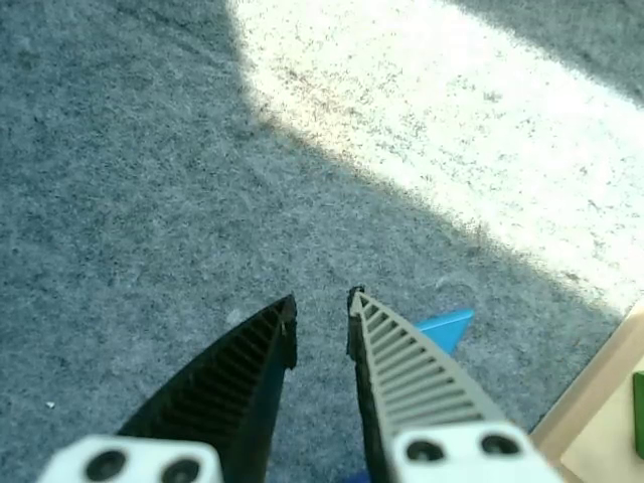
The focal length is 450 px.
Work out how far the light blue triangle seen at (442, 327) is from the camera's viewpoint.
0.172 m
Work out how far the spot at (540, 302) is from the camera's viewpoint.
0.184 m
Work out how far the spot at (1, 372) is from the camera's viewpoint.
0.168 m
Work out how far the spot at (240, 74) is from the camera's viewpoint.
0.175 m
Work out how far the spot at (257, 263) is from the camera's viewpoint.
0.175 m
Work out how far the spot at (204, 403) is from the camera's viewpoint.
0.092 m
